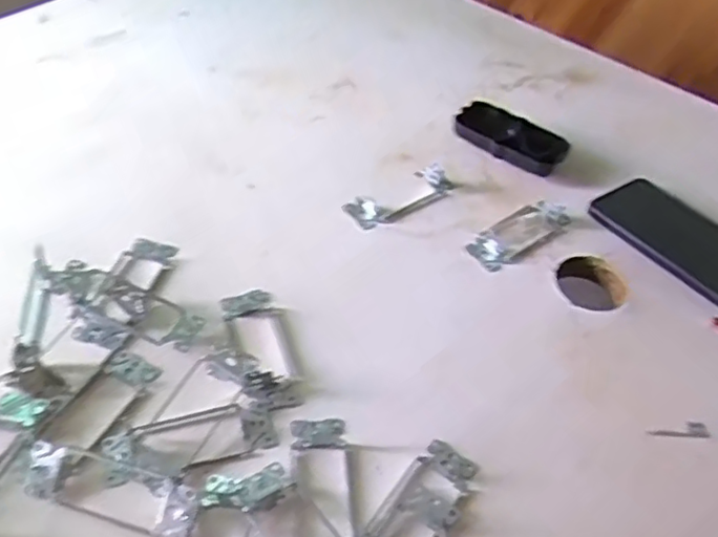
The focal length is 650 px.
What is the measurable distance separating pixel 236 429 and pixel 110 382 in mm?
99

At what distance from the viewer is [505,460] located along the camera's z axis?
0.43 meters

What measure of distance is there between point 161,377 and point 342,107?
34.7 centimetres

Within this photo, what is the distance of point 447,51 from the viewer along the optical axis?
29.93 inches

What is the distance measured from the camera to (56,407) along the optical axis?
1.421 feet

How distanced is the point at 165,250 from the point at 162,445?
0.17 m

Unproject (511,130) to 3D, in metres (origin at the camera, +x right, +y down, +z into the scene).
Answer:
(0.147, -0.133, 0.630)

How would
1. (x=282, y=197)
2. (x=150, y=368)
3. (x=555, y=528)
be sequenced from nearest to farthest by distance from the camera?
(x=555, y=528), (x=150, y=368), (x=282, y=197)

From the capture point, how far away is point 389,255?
1.799 feet

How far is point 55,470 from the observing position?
0.39 meters

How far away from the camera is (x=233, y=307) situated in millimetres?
500

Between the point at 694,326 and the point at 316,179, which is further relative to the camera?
the point at 316,179

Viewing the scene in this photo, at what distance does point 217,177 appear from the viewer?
599mm

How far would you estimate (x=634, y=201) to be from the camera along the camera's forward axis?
0.60 metres

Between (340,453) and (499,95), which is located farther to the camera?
(499,95)

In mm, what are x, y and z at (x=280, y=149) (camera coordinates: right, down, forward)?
(-75, -114, 625)

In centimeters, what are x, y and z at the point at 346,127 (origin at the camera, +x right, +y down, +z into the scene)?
(-1.2, -14.0, 64.9)

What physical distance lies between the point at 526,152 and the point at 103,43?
0.48 metres

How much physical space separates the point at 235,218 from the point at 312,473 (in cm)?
24.8

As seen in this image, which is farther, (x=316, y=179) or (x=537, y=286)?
(x=316, y=179)

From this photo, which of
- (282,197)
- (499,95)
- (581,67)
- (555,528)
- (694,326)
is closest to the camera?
(555,528)

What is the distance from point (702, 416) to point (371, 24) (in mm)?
559

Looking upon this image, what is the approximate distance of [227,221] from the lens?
571 millimetres
